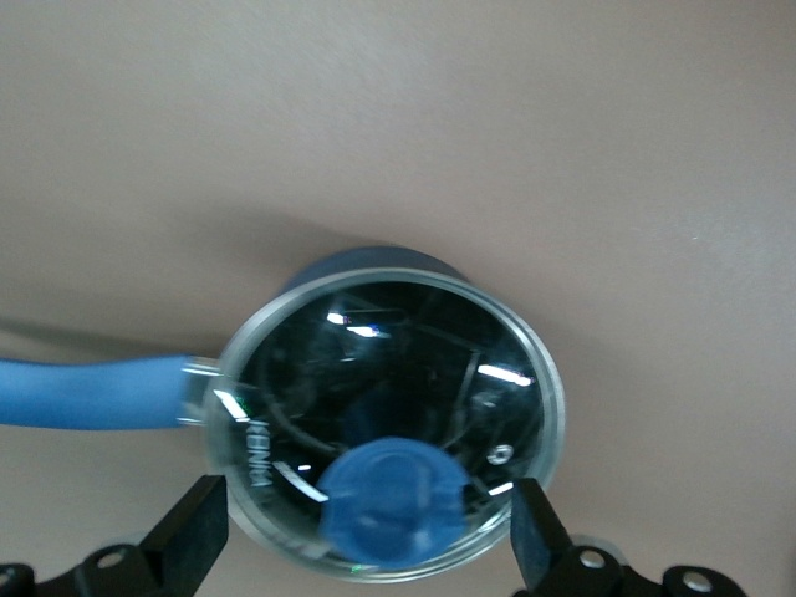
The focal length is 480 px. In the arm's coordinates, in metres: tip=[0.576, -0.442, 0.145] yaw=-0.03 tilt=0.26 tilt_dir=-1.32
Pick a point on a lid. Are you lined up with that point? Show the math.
Lid: at (374, 382)
Going straight down, the gripper lands at: (368, 386)
Error right in the image ≈ 0.004 m
Error up in the image ≈ 0.002 m
Image right, in the arm's axes = (cos(yaw), sin(yaw)) = (cos(-0.03), sin(-0.03)) = (1.000, -0.030)
Image up, in the arm's axes = (-sin(yaw), cos(yaw)) = (0.030, 1.000)
Move = error right × image right + error up × image up = 0.004 × (1.000, -0.030) + 0.002 × (0.030, 1.000) = (0.004, 0.002) m
New position = tip + move = (0.576, -0.442) + (0.004, 0.002) = (0.580, -0.440) m
Length of the move = √(0.004² + 0.002²) = 0.004 m
Lined up (within 0.02 m)? 0.004 < 0.02, so yes
